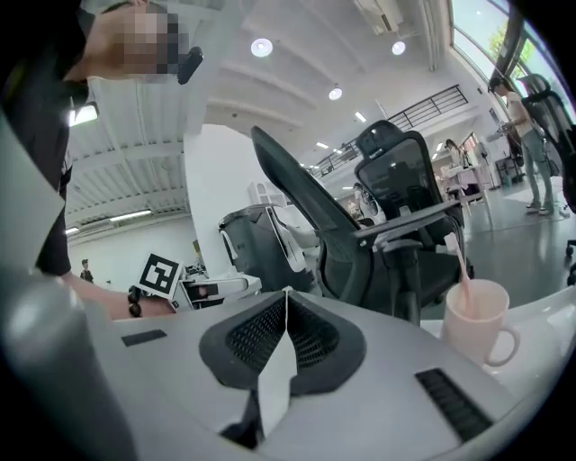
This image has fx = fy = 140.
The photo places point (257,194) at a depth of 8.5 feet.
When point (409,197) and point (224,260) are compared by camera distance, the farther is point (224,260).
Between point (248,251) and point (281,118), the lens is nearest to point (248,251).
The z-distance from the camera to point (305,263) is 5.1 feet.
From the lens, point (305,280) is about 4.7 feet away.
